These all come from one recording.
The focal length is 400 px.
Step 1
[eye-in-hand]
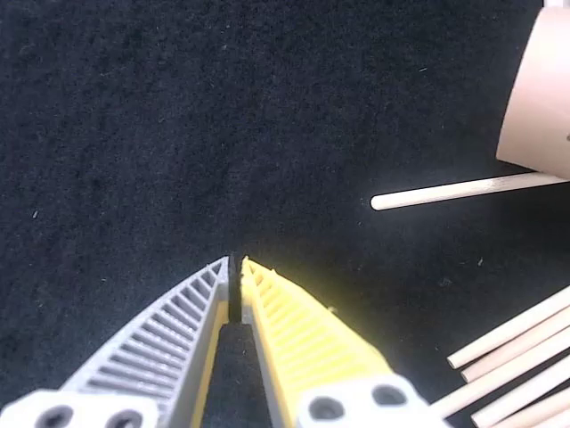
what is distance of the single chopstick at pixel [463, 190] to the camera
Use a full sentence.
The single chopstick at pixel [463, 190] is at a depth of 6.5 in.
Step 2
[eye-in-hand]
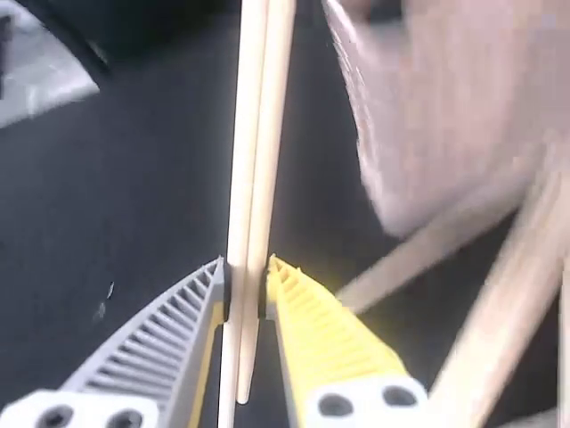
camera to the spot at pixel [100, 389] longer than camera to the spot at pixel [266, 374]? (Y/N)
N
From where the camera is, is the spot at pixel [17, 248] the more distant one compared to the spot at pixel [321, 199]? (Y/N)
Y
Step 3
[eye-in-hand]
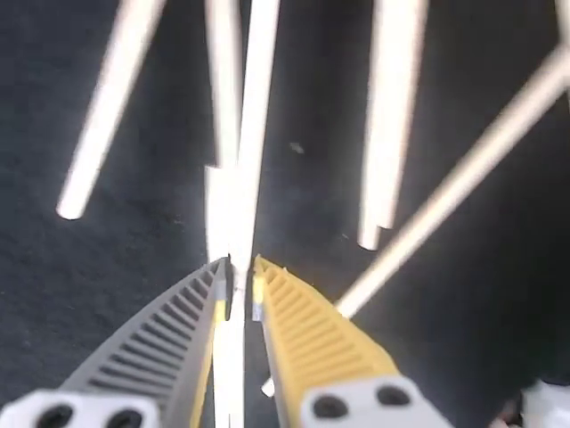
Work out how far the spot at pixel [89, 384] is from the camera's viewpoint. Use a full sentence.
The spot at pixel [89, 384] sits 3.0 in from the camera.
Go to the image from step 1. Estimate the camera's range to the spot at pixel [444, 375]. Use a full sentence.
From where the picture was taken, the spot at pixel [444, 375] is about 5.9 in away.
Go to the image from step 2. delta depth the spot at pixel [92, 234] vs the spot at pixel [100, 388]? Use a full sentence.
The offset in depth of the spot at pixel [92, 234] relative to the spot at pixel [100, 388] is 13.2 in.
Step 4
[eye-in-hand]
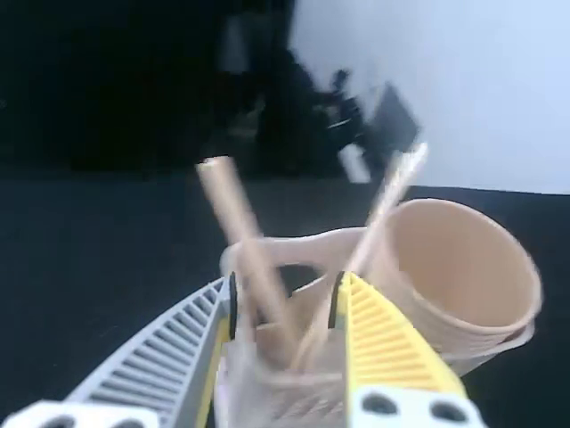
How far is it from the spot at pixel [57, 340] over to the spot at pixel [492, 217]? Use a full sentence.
The distance separating the spot at pixel [57, 340] and the spot at pixel [492, 217] is roughly 18.3 in.
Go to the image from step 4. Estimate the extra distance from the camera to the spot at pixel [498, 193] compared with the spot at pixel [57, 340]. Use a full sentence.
Relative to the spot at pixel [57, 340], the spot at pixel [498, 193] is further back by 7.8 in.
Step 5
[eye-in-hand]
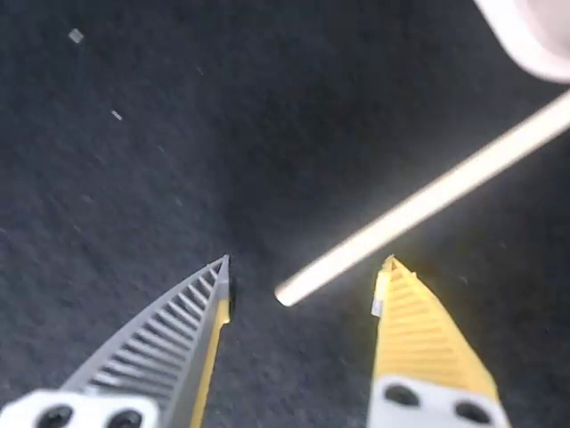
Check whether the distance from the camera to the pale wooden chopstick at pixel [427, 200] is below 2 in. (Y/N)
N
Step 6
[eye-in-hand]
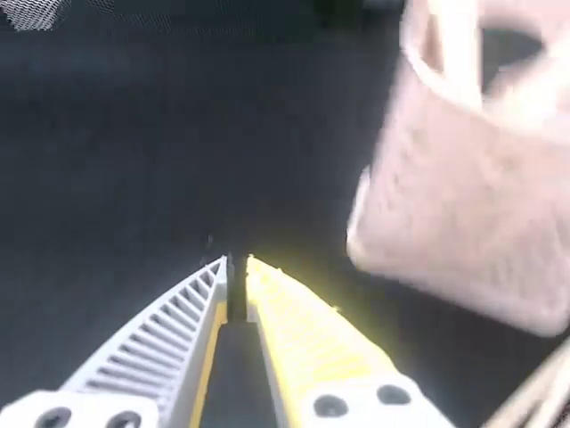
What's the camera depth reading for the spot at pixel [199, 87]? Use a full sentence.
From where the picture was taken, the spot at pixel [199, 87] is about 13.8 in away.
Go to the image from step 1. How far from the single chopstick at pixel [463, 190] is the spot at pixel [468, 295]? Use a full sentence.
The straight-line distance between the spot at pixel [468, 295] and the single chopstick at pixel [463, 190] is 1.6 in.
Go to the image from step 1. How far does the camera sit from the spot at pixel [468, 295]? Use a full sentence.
The spot at pixel [468, 295] lies at roughly 6.2 in from the camera.
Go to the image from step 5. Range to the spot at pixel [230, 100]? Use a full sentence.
Measured from the camera, the spot at pixel [230, 100] is 5.4 in away.
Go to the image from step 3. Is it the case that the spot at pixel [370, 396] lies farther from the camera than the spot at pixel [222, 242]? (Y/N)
N
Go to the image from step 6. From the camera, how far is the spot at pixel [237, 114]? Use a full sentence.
The distance between the lens and the spot at pixel [237, 114] is 13.2 in.
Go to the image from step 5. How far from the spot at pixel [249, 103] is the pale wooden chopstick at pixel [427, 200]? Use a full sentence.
The spot at pixel [249, 103] lies at a distance from the pale wooden chopstick at pixel [427, 200] of about 2.6 in.
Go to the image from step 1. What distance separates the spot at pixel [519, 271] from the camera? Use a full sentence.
The distance from the camera to the spot at pixel [519, 271] is 6.2 in.
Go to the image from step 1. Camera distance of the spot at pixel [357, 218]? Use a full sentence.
The z-distance from the camera to the spot at pixel [357, 218] is 6.4 in.
